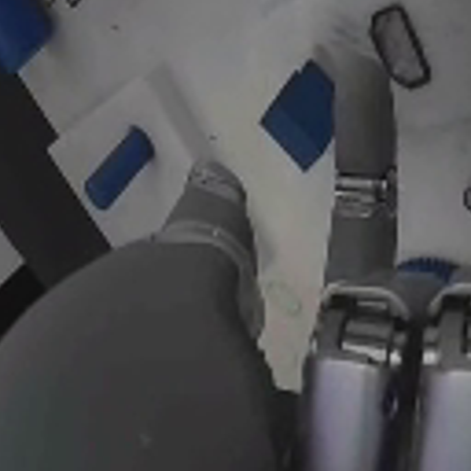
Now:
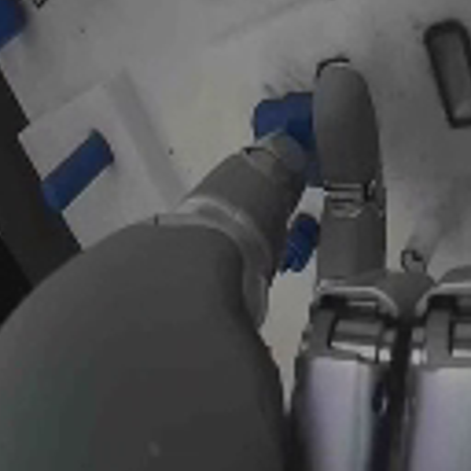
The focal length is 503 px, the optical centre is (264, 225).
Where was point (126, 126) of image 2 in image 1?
[168, 117]
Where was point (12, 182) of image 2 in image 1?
[44, 198]
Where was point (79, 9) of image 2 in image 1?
[111, 6]
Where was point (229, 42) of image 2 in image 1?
[279, 9]
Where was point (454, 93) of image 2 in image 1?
out of view
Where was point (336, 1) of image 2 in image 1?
out of view
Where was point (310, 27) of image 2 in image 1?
out of view
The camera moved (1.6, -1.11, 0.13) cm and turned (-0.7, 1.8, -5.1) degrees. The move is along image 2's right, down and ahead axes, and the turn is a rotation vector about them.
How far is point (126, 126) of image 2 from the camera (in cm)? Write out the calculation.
Match in image 1: (168, 117)
Lens distortion: too large to triangulate
Estimated depth ≈ 22.3 cm
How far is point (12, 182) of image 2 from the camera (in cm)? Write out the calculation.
Match in image 1: (44, 198)
Lens distortion: too large to triangulate
Estimated depth ≈ 44.4 cm
